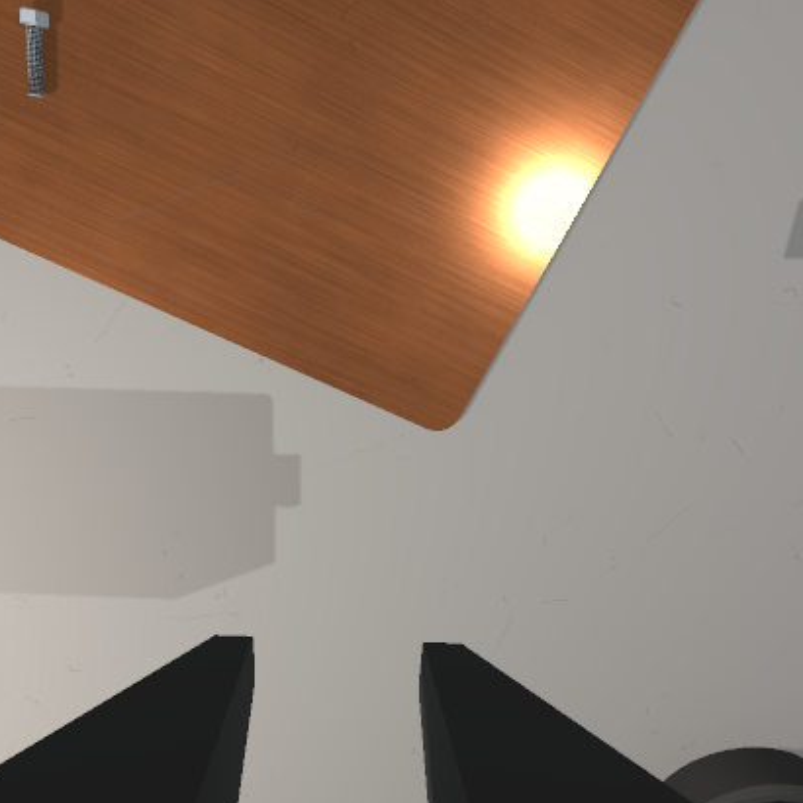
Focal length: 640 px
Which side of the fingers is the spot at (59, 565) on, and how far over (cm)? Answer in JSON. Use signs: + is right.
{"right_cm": -12.3}
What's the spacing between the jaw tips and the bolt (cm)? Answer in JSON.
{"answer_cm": 20.1}
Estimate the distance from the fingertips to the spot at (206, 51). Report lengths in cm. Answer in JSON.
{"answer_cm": 18.5}
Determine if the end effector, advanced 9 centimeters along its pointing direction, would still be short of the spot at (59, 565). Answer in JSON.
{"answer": true}
